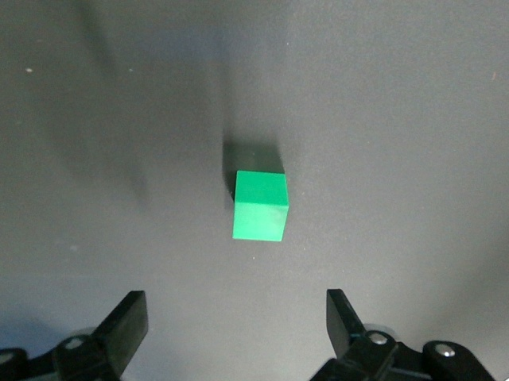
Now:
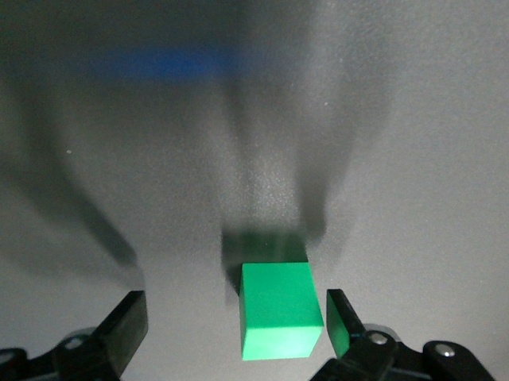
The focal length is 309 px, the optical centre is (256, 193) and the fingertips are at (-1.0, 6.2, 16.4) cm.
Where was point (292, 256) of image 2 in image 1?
[272, 167]
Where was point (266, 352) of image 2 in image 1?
[250, 229]
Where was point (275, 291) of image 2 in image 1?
[258, 186]
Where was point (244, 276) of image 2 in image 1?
[237, 177]
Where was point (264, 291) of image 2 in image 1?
[251, 186]
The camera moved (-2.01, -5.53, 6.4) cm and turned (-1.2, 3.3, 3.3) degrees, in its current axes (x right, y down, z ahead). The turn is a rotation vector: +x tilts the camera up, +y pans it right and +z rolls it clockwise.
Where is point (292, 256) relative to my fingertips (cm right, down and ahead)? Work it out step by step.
Match in image 1: (272, 167)
Lens distortion: small
With the camera's turn undone = (272, 167) rotated by (1.2, -3.3, -3.3) degrees = (253, 160)
Disparity in y = 160 - 256 = -96 px
Pixels from centre = 160 - 193 = -33 px
Depth = (focal length * move down - pixels from centre * move ahead) / disparity = (309 * (-5.53) - (-33) * 6.4) / (-96) = (-1708.77 - (-211.2)) / (-96) = -1497.57 / (-96) = 15.6 cm
Right of the camera = (x - centre x) * depth / focal length = (292 - 256) * 15.6 / 309 = 1.8 cm
Down from the camera = (y - centre y) * depth / focal length = (256 - 193) * 15.6 / 309 = 3.2 cm
From the fingertips = (right, down, depth) - fingertips = (1.8, 3.2, 15.6) - (-1.0, 6.2, 16.4) = (2.8, -3.0, -0.8) cm
If I closed now, would that point be between the fingertips? no
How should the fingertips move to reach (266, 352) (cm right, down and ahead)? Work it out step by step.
Match in image 1: (250, 229)
Lens distortion: small
With the camera's turn undone = (250, 229) rotated by (1.2, -3.3, -3.3) degrees = (234, 223)
Disparity in y = 223 - 352 = -129 px
Pixels from centre = 223 - 193 = 30 px
Depth = (focal length * move down - pixels from centre * move ahead) / disparity = (309 * (-5.53) - 30 * 6.4) / (-129) = (-1708.77 - 192) / (-129) = -1900.77 / (-129) = 14.7 cm
Right of the camera = (x - centre x) * depth / focal length = (266 - 256) * 14.7 / 309 = 0.5 cm
Down from the camera = (y - centre y) * depth / focal length = (352 - 193) * 14.7 / 309 = 7.6 cm
From the fingertips = (right, down, depth) - fingertips = (0.5, 7.6, 14.7) - (-1.0, 6.2, 16.4) = (1.5, 1.4, -1.7) cm
If I closed now, would that point be between the fingertips? maybe
